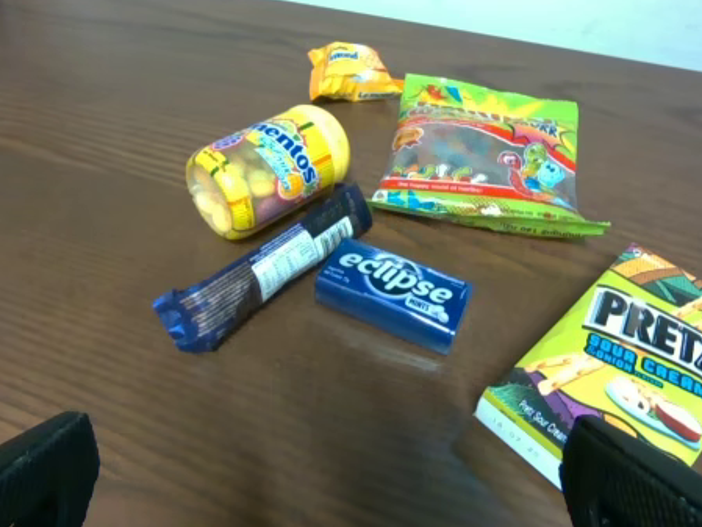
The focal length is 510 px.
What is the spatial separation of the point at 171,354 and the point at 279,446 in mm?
75

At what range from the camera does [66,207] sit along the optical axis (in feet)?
1.053

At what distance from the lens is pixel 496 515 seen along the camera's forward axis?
21.7 cm

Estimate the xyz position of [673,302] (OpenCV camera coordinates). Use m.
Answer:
(0.166, 0.020, 0.268)

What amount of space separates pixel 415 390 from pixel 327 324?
58 millimetres

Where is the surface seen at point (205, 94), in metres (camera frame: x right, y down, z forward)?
(-0.125, -0.144, 0.427)

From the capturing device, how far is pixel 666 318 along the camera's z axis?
0.258 meters

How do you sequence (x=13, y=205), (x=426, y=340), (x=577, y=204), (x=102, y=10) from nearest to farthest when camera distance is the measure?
(x=426, y=340) < (x=13, y=205) < (x=577, y=204) < (x=102, y=10)

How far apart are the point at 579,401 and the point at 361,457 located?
97 mm

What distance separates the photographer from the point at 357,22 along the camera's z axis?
55.1 cm

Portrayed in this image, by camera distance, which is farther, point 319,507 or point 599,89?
point 599,89

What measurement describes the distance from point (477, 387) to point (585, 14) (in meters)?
0.465

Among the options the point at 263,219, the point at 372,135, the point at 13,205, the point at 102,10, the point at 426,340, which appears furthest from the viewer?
the point at 102,10

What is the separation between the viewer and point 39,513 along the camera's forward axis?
0.079m

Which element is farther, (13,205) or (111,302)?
(13,205)

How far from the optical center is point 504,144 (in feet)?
1.195

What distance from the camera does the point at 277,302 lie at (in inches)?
11.14

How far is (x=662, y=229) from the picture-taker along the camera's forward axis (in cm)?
35.4

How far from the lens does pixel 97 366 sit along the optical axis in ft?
0.809

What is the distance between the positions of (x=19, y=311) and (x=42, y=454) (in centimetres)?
22.8

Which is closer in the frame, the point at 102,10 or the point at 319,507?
the point at 319,507

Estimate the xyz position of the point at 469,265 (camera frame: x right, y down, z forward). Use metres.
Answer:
(0.072, 0.001, 0.315)

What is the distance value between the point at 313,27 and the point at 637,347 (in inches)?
17.57
